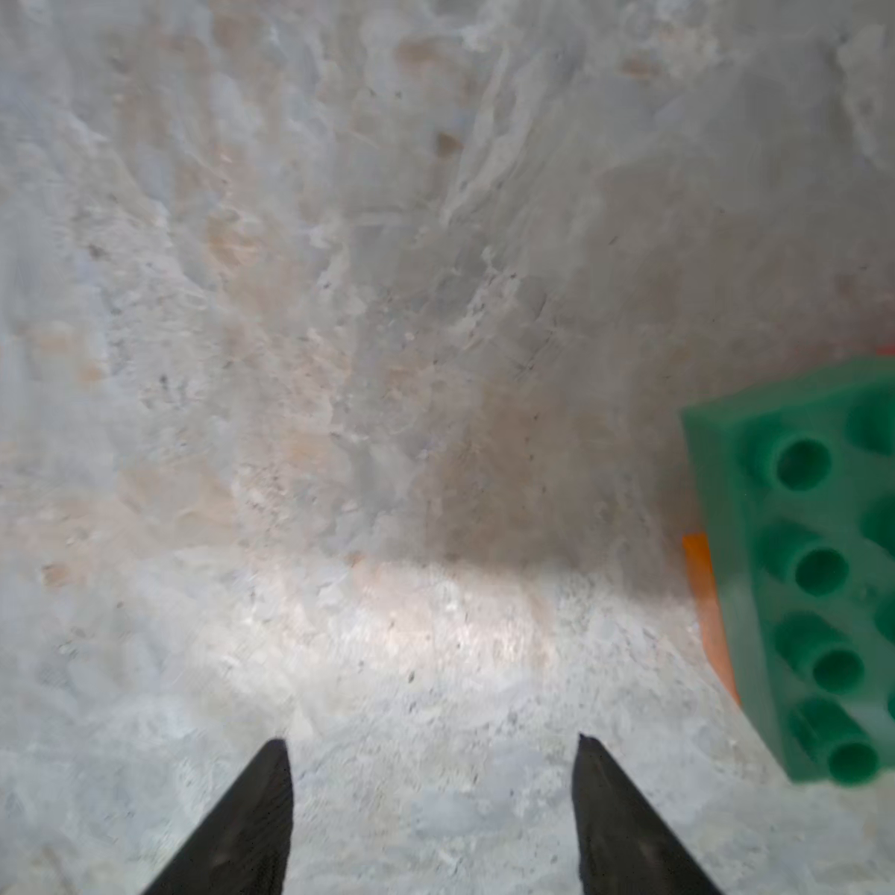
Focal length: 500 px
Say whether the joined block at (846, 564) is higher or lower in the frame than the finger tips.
Higher.
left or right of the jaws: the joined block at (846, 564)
Right.
